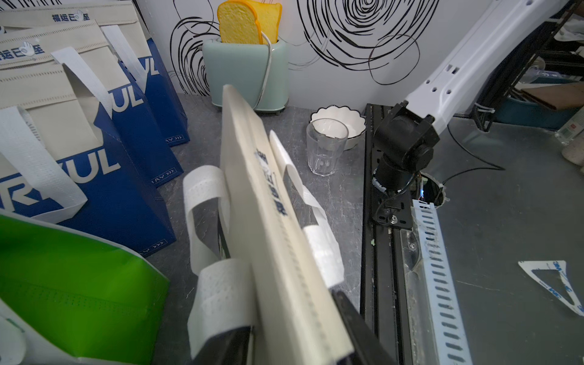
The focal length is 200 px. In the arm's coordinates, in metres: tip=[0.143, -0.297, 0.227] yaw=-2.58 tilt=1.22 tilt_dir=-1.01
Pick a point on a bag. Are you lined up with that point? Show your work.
Bag: pixel (82, 36)
Where the gripper would land if it went straight down: (290, 299)
Offset right in the picture ≈ -0.293 m
Offset up in the picture ≈ 0.311 m
Picture right, in the arm's axes = (cos(yaw), sin(yaw)) = (cos(-2.58), sin(-2.58)) = (-0.846, -0.533)
Picture up, in the arm's axes = (-sin(yaw), cos(yaw)) = (0.533, -0.846)
Move = offset right * picture right + offset up * picture up = -0.293 * (-0.846, -0.533) + 0.311 * (0.533, -0.846) = (0.414, -0.107) m
New position = tip + move = (0.143, -0.297) + (0.414, -0.107) = (0.557, -0.404) m
Length of the move = sqrt(0.414^2 + (-0.107)^2) = 0.428 m
Lined up (within 0.02 m)? 0.428 >= 0.02, so no
